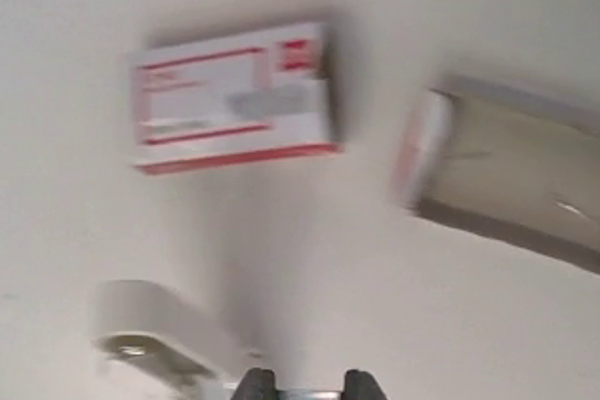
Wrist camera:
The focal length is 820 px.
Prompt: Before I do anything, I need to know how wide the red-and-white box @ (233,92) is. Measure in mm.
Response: 39 millimeters.

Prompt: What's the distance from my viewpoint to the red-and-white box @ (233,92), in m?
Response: 0.253 meters.

